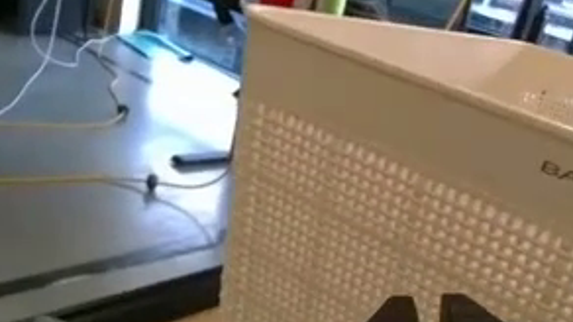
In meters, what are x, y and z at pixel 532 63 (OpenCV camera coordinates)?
(0.143, -0.056, 0.361)

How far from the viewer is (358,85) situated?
0.584 feet

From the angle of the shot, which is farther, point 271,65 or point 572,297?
point 271,65

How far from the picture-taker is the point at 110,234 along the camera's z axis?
216.3 cm

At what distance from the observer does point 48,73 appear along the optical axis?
3641 millimetres

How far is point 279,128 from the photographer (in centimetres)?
20.1

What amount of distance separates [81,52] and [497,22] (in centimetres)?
253.9

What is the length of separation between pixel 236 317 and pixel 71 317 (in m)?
0.165

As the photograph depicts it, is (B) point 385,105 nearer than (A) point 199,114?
Yes

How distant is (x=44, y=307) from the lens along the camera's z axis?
5.605ft

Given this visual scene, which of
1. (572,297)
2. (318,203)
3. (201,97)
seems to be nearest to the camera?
(572,297)

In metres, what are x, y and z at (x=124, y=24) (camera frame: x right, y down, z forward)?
(-1.062, -0.899, 4.459)

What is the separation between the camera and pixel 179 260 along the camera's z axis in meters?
2.113

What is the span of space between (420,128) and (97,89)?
11.846 ft

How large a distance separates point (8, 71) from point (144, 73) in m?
0.862

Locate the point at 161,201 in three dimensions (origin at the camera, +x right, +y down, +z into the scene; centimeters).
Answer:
(-47.2, 16.0, 250.8)

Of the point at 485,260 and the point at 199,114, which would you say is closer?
the point at 485,260

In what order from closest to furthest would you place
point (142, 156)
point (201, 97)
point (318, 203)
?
point (318, 203) → point (142, 156) → point (201, 97)

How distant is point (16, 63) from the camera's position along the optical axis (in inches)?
145.07

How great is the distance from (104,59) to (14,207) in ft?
7.143

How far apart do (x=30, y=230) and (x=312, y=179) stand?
205.0 cm

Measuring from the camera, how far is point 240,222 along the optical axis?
8.78 inches

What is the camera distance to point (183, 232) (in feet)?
7.562
